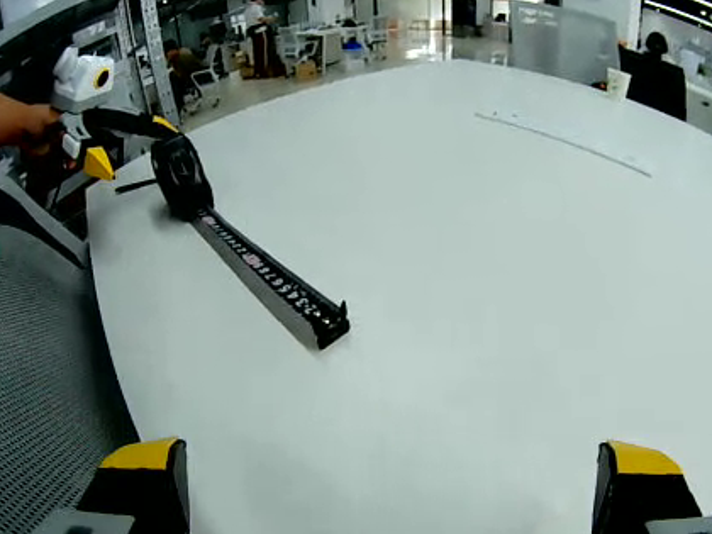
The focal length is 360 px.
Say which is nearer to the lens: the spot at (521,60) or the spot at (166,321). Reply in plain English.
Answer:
The spot at (166,321), I think.
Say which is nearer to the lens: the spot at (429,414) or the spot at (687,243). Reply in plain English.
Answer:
The spot at (429,414), I think.
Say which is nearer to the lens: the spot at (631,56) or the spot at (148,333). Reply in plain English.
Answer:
The spot at (148,333), I think.
